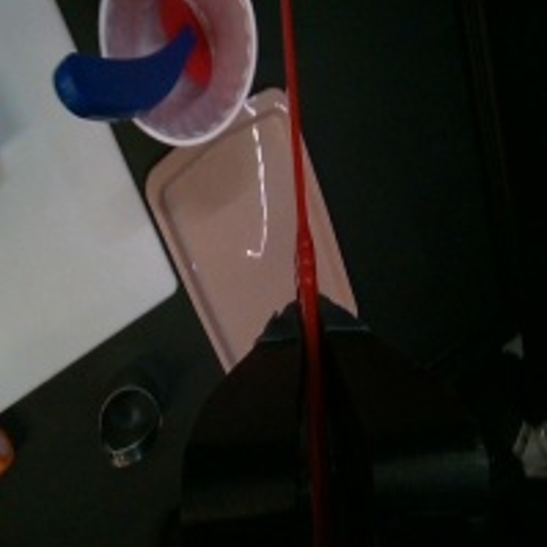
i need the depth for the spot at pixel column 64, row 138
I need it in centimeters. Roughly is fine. 36 centimeters
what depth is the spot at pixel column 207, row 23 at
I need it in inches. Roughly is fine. 14 inches
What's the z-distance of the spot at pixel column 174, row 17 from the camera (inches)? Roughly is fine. 13 inches
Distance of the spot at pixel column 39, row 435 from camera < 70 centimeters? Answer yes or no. Yes
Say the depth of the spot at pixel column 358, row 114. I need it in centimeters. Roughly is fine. 43 centimeters
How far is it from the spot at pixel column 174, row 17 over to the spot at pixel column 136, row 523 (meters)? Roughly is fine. 0.38 meters
